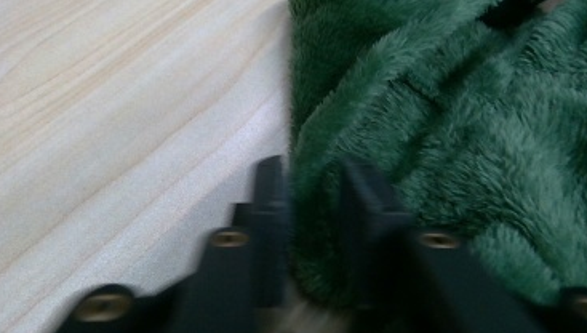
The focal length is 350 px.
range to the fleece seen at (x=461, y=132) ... 9 centimeters
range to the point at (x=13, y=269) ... 10 centimeters
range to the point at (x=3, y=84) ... 12 centimeters
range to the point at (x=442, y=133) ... 10 centimeters
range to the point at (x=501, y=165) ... 9 centimeters
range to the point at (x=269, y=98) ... 13 centimeters
